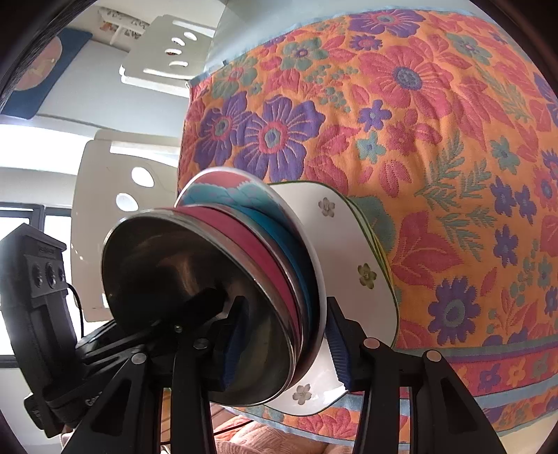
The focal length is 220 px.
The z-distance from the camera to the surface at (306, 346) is 9.9 centimeters.
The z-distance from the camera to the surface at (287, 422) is 19.1 centimeters.
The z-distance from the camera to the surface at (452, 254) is 12.9 centimeters.
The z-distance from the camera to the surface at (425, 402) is 4.5 centimeters.
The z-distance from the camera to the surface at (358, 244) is 12.5 centimeters.
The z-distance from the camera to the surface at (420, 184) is 14.4 centimeters.
